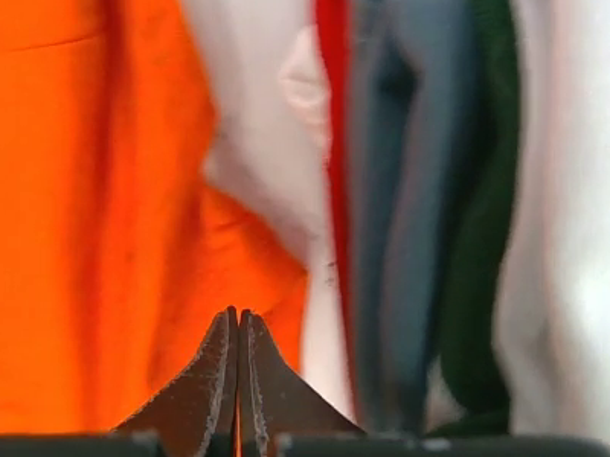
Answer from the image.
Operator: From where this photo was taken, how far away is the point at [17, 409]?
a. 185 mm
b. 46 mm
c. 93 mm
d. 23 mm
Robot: a
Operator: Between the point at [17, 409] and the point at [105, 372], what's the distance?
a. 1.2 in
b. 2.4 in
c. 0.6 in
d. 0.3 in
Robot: a
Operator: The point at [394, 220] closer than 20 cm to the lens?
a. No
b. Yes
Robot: b
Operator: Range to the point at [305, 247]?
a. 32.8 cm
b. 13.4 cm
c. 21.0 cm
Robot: c
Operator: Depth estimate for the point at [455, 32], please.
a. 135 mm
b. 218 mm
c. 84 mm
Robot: c
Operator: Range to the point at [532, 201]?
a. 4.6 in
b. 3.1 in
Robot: b
